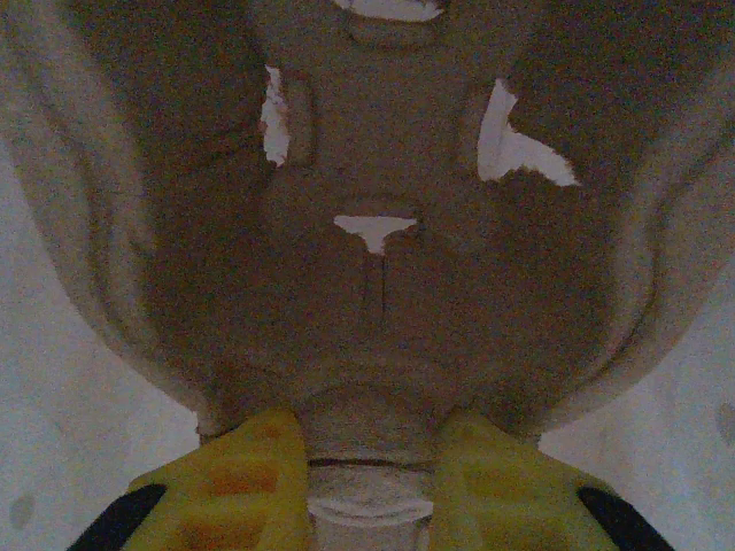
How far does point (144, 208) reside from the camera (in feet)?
0.234

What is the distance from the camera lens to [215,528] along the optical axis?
6.0 centimetres

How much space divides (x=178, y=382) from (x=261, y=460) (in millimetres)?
21

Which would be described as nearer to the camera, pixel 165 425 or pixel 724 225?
pixel 724 225

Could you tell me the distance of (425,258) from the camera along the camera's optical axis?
109mm

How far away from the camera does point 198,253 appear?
0.285 feet

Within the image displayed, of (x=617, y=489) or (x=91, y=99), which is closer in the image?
(x=91, y=99)

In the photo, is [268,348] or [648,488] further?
[648,488]

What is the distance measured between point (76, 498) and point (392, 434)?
282 millimetres

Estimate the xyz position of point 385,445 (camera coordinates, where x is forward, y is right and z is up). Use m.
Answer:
(0.082, 0.004, -0.031)

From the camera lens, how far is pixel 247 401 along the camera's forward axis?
0.088 m

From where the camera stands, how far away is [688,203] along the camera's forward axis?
6.2 centimetres

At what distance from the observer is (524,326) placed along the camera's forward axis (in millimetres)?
88

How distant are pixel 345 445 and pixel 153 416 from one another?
0.206m

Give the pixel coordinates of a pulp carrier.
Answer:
(379, 231)

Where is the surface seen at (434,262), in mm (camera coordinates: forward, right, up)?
(107, 16, 3)

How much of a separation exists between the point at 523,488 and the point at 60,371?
25.1 cm

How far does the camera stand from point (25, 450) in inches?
10.20
